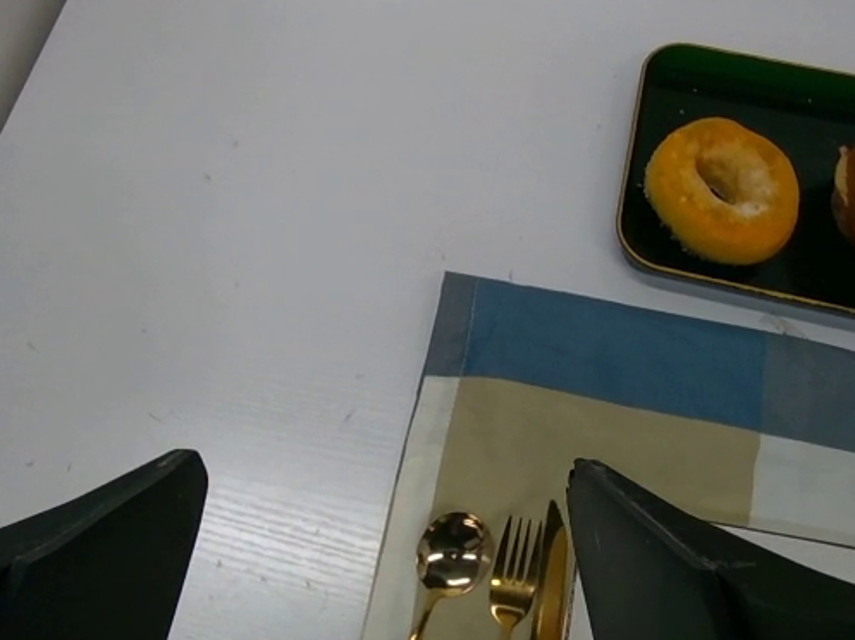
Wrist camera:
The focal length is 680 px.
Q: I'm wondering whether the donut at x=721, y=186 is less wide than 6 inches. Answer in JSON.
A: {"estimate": true}
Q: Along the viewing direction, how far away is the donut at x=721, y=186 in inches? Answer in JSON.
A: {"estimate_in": 16.7}
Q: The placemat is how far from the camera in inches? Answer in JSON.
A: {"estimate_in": 15.3}
